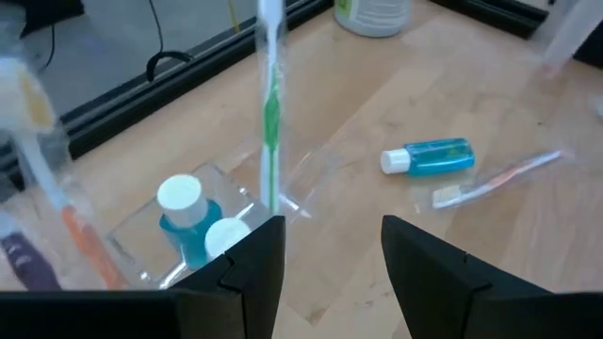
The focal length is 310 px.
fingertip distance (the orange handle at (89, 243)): 10.5 centimetres.
